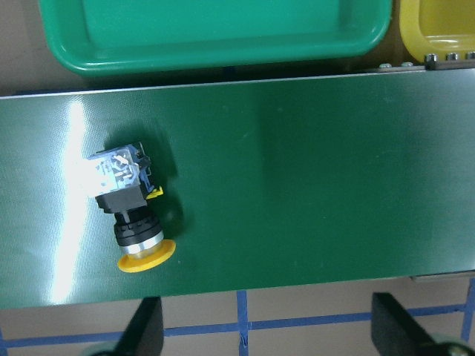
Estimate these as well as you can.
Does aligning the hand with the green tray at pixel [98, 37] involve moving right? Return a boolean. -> False
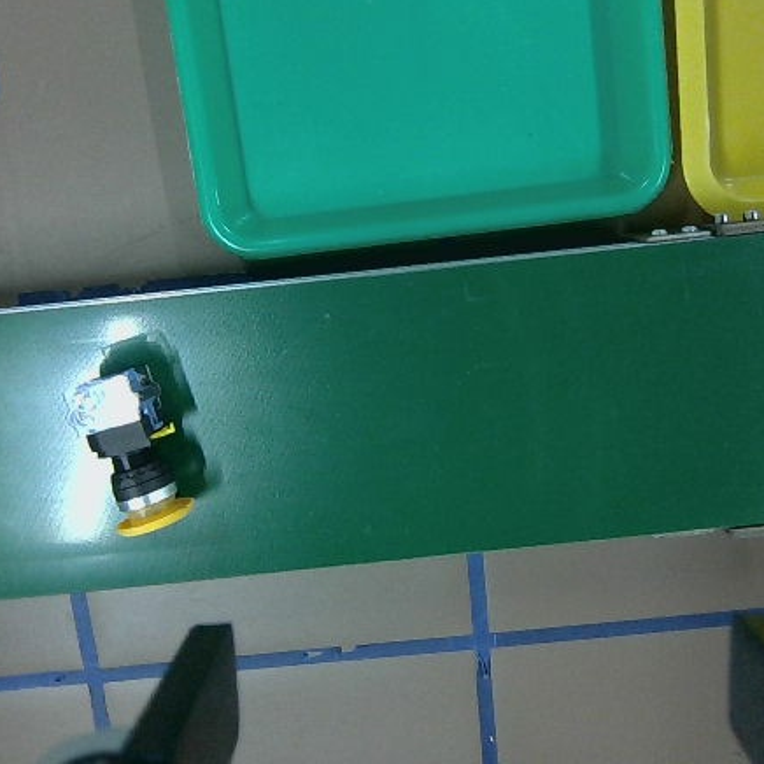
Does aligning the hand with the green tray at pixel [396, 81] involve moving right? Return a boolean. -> False
